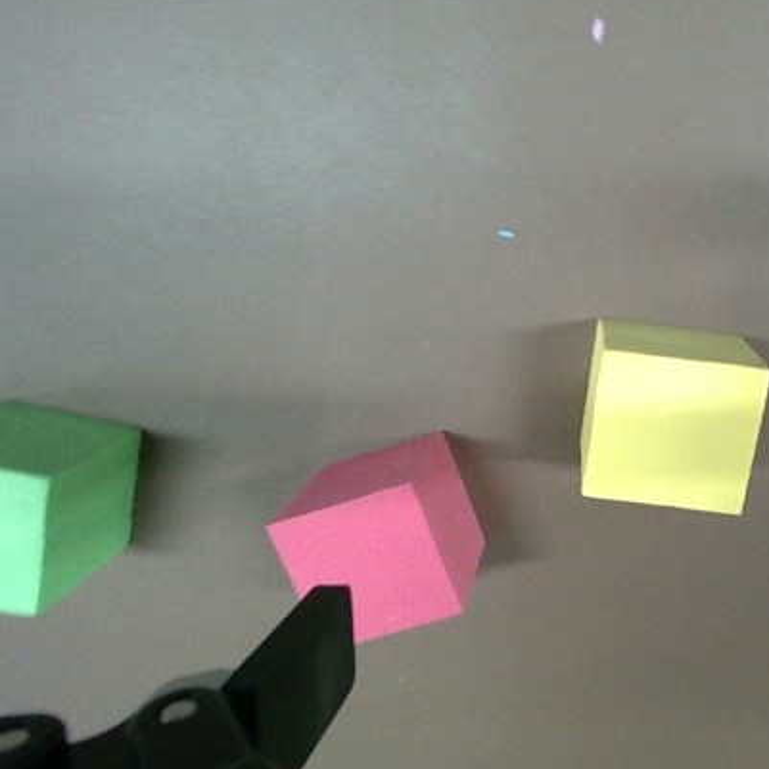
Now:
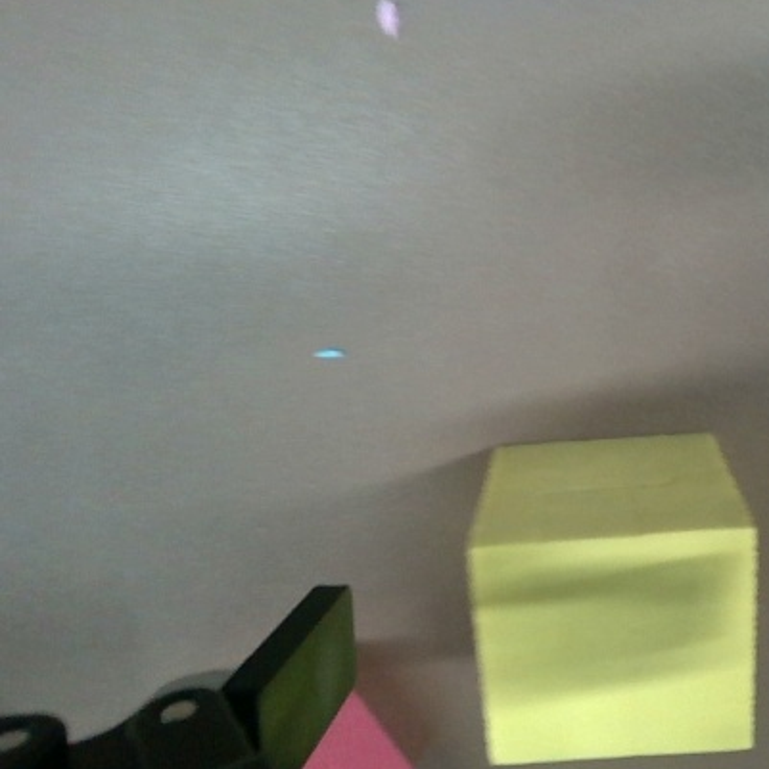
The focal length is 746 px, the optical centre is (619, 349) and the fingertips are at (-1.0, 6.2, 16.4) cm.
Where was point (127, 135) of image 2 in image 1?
[414, 67]
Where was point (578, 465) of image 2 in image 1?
[657, 332]
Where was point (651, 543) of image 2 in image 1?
[710, 367]
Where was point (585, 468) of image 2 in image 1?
[663, 334]
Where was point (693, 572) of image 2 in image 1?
[730, 390]
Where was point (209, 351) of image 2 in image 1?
[427, 218]
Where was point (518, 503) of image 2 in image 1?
[626, 338]
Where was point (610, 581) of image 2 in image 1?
[681, 385]
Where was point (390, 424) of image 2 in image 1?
[535, 289]
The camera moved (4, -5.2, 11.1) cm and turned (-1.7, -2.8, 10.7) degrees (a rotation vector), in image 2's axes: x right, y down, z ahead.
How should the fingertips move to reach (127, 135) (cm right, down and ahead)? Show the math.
In image 1: (414, 67)
Lens distortion: small
With the camera's turn undone = (414, 67) rotated by (1.7, 2.8, -10.7) degrees = (400, 85)
Disparity in x = 400 - 127 = 273 px
Pixels from centre = 400 - 619 = -219 px
Depth = (focal length * move right - pixels from centre * move ahead) / disparity = (746 * 4 - (-219) * 11.1) / 273 = (2984 - (-2430.9)) / 273 = 5414.9 / 273 = 19.8 cm
Right of the camera: about -13.2 cm
Down from the camera: about -5.8 cm
From the fingertips = (right, down, depth) - fingertips = (-13.2, -5.8, 19.8) - (-1.0, 6.2, 16.4) = (-12.2, -12.0, 3.4) cm
Between the fingers? no
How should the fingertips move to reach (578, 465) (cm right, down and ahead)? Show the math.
In image 1: (657, 332)
Lens distortion: small
With the camera's turn undone = (657, 332) rotated by (1.7, 2.8, -10.7) degrees = (688, 300)
Disparity in y = 300 - 465 = -165 px
Pixels from centre = 300 - 349 = -49 px
Depth = (focal length * move down - pixels from centre * move ahead) / disparity = (746 * (-5.2) - (-49) * 11.1) / (-165) = (-3879.2 - (-543.9)) / (-165) = -3335.3 / (-165) = 20.2 cm
Right of the camera = (x - centre x) * depth / focal length = (578 - 619) * 20.2 / 746 = -1.1 cm
Down from the camera = (y - centre y) * depth / focal length = (465 - 349) * 20.2 / 746 = 3.1 cm
From the fingertips = (right, down, depth) - fingertips = (-1.1, 3.1, 20.2) - (-1.0, 6.2, 16.4) = (-0.1, -3.1, 3.8) cm
Between the fingers? no
